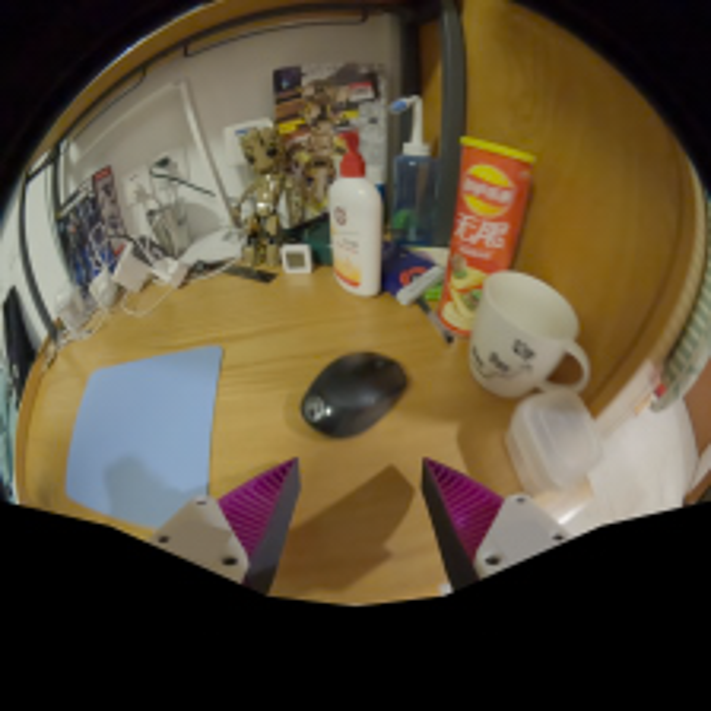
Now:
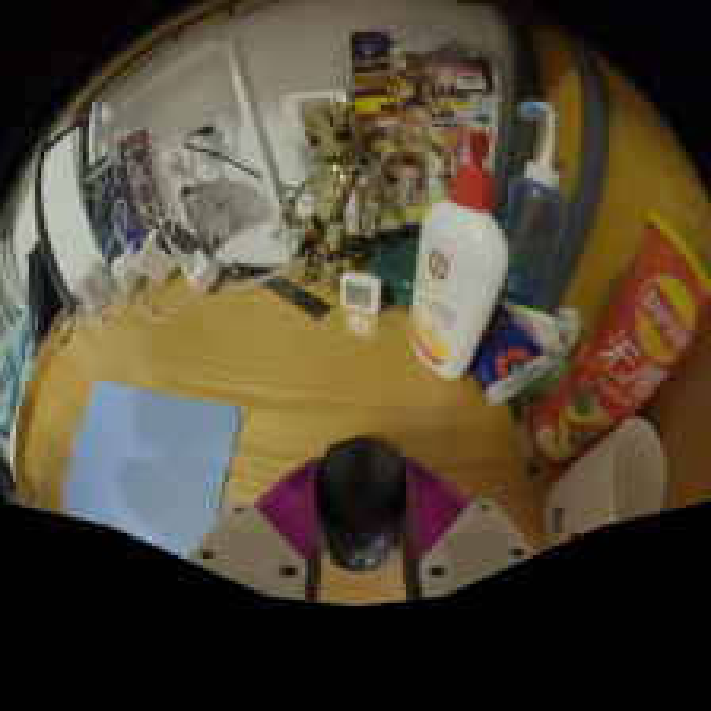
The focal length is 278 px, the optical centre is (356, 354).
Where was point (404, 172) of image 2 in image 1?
[318, 173]
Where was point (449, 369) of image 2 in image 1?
[366, 288]
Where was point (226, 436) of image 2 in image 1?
[213, 364]
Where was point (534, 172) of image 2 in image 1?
[410, 149]
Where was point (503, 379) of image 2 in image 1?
[407, 286]
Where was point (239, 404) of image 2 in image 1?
[220, 342]
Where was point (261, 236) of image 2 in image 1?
[215, 241]
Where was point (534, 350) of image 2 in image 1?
[429, 265]
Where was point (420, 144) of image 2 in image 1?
[327, 149]
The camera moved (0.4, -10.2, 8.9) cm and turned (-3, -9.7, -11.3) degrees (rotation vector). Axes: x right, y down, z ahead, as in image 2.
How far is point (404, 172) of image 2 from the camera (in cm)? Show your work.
Match in image 1: (318, 173)
Lens distortion: too large to triangulate
Depth by eye ≈ 30.9 cm
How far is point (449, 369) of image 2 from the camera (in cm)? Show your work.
Match in image 1: (366, 288)
Lens distortion: small
Without the rotation = (366, 288) rotated by (3, 9.7, 11.3) degrees = (429, 279)
Disparity in y = 279 - 369 = -90 px
Pixels from centre = 279 - 354 = -75 px
Depth = (focal length × move down - pixels from centre × move ahead) / disparity = (278 × (-10.2) - (-75) × 8.9) / (-90) = (-2835.6 - (-667.5)) / (-90) = -2168.1 / (-90) = 24.1 cm
